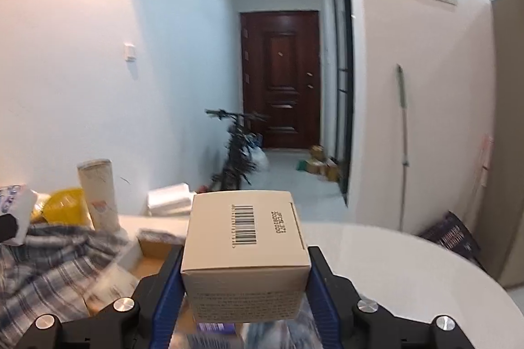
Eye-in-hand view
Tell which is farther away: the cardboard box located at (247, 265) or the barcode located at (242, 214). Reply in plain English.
The barcode is deeper.
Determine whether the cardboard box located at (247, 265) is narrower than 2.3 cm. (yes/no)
No
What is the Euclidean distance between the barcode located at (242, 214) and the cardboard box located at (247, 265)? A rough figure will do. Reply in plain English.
Roughly 3 cm.
